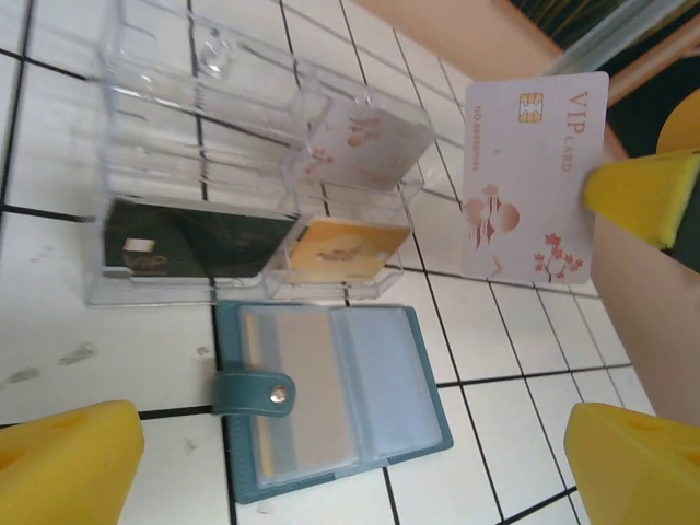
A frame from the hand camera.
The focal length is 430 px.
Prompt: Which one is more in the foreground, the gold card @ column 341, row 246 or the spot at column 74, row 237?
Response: the spot at column 74, row 237

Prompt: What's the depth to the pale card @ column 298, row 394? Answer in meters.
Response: 0.240 meters

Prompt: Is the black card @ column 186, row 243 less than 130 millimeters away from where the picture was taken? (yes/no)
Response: no

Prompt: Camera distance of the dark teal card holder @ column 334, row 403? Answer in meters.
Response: 0.252 meters

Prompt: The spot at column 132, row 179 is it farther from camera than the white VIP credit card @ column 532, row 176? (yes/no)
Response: yes

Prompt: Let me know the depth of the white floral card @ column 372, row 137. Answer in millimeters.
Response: 265 millimeters

